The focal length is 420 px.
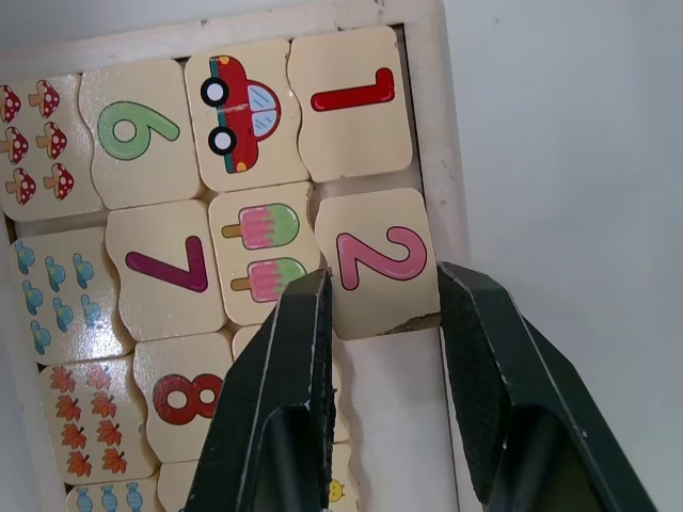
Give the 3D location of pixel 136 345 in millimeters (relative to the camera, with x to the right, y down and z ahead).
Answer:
(-55, 24, 113)

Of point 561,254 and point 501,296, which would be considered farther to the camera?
point 561,254

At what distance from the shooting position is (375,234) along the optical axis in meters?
0.097

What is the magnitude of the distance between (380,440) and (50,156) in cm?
11.6

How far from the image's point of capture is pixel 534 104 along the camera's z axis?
0.101 metres

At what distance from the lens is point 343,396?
4.42 inches

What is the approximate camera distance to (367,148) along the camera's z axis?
101mm

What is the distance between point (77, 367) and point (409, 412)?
9.2cm

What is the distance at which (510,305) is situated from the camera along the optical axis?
7.5 cm

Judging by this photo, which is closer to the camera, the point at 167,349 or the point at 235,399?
the point at 235,399

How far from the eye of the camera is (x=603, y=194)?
0.337ft

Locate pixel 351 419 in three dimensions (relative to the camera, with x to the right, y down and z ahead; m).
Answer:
(0.004, 0.045, 0.113)

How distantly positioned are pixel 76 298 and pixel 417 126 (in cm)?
10.1

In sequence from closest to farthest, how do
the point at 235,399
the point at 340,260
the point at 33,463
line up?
the point at 235,399, the point at 340,260, the point at 33,463

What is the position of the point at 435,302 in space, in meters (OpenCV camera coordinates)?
(0.023, 0.011, 0.096)

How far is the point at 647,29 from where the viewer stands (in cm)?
9.7

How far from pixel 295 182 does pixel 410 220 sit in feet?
0.099

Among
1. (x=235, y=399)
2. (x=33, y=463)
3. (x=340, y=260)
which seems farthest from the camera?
(x=33, y=463)

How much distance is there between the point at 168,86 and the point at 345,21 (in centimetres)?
4.6

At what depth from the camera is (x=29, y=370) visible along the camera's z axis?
0.118m

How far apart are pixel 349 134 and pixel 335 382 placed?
2.49 inches

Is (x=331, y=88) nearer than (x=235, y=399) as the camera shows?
No

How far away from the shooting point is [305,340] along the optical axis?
7.1cm
